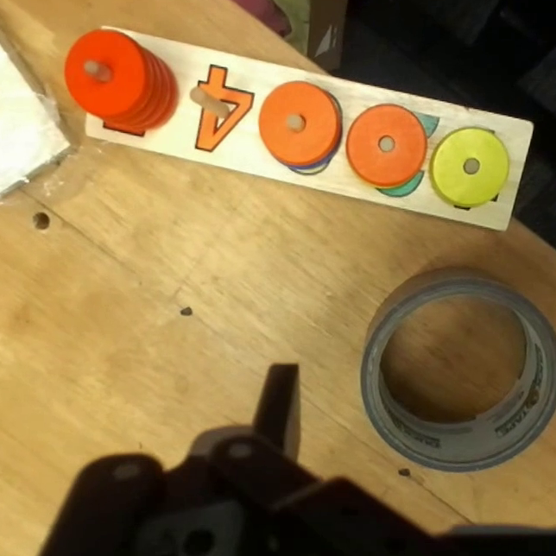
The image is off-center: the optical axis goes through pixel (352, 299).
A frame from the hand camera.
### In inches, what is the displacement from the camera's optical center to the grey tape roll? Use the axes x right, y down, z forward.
(2.2, 2.8, 12.0)

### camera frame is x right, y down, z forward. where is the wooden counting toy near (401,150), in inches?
(0.9, -2.7, 11.3)

